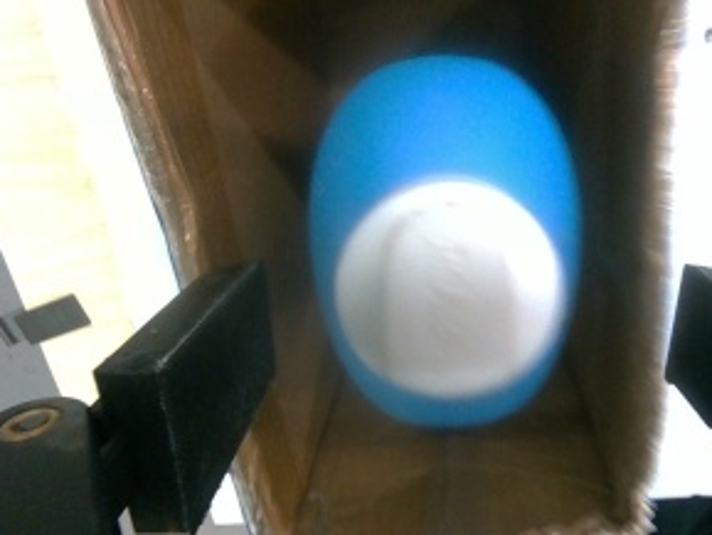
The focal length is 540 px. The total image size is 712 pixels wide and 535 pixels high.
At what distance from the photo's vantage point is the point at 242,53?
6.20 inches

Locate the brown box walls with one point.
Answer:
[622,228]

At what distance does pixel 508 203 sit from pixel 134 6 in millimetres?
83

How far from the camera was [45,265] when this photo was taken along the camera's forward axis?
1.105ft

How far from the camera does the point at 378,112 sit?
119mm

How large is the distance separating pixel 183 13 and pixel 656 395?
132 millimetres

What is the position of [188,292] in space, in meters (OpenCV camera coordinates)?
(-0.027, 0.004, 0.092)

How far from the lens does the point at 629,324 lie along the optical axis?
10.8 cm

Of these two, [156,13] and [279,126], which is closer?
[156,13]

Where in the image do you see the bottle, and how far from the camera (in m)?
[444, 287], 0.116 m

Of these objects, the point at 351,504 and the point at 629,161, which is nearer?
the point at 629,161

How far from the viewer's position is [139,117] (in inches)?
4.29

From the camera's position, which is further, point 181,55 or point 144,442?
point 181,55

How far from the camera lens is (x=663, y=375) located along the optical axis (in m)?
0.099

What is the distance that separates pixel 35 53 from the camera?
28.9 centimetres

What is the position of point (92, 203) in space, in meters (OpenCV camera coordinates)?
(-0.145, -0.035, 0.315)

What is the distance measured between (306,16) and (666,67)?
0.547 ft

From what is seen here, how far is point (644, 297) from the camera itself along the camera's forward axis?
3.86 inches

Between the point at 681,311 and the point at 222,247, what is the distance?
0.091 metres
